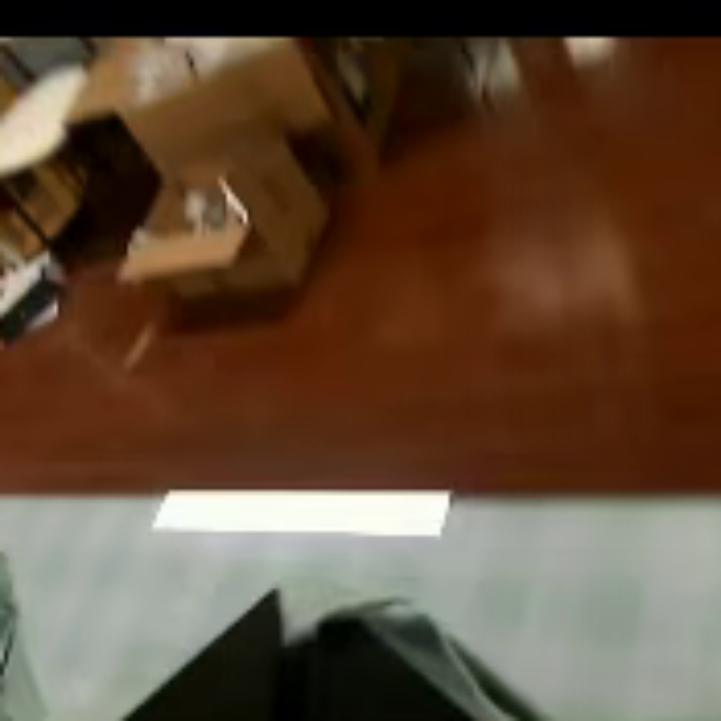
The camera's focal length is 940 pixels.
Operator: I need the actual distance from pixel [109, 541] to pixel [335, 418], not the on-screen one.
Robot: 23.4 cm.
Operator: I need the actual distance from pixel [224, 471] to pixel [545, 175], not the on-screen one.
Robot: 36.9 cm.
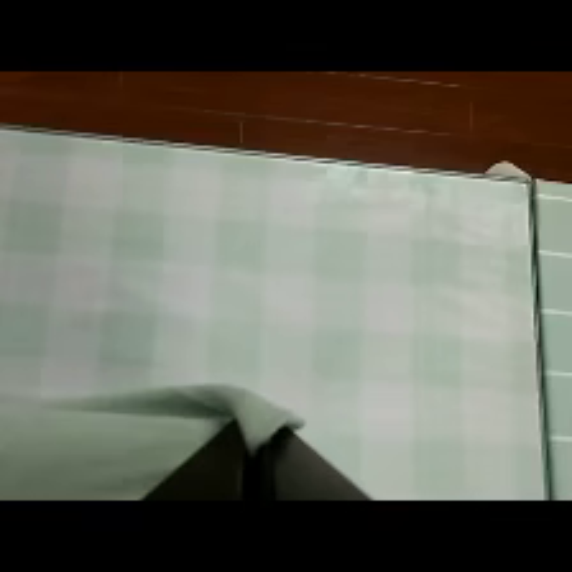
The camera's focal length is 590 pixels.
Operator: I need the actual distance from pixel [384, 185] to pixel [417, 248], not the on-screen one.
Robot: 6.2 cm.
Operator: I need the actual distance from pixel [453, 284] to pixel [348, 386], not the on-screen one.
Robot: 12.6 cm.
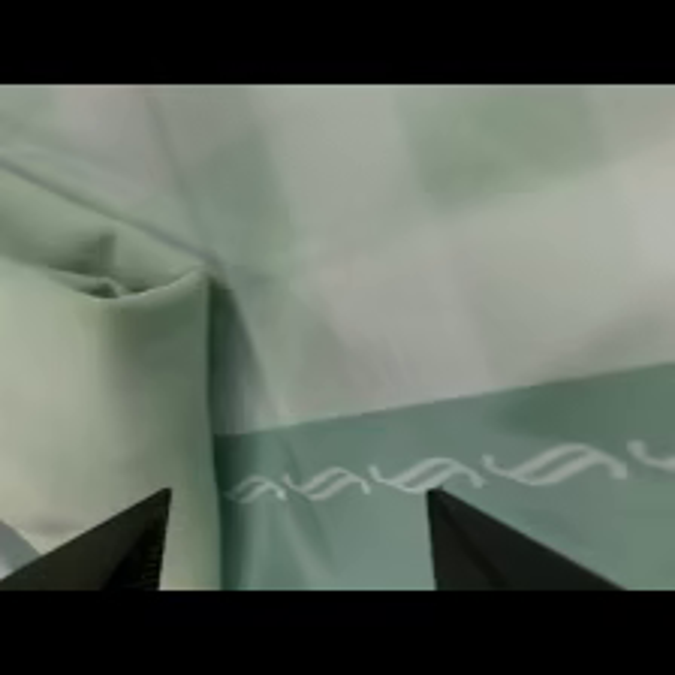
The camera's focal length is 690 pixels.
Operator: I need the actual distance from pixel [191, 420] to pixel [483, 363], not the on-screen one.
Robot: 10.2 cm.
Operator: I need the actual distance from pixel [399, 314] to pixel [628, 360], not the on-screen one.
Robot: 5.4 cm.
